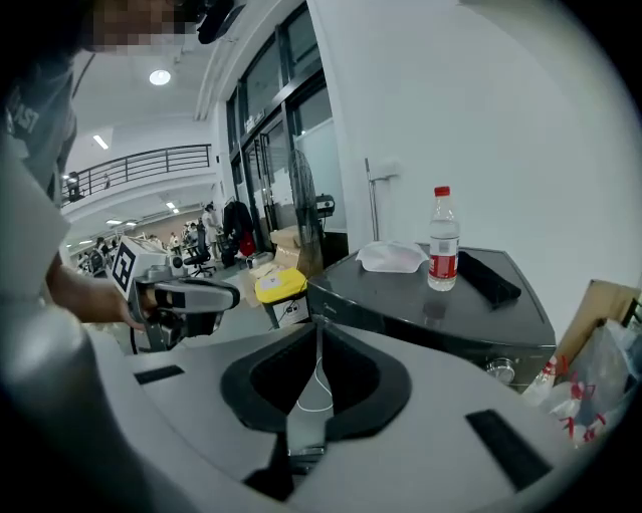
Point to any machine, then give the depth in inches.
(430, 299), 10.8 inches
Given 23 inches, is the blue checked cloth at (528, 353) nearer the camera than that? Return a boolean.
I can't see the blue checked cloth here.
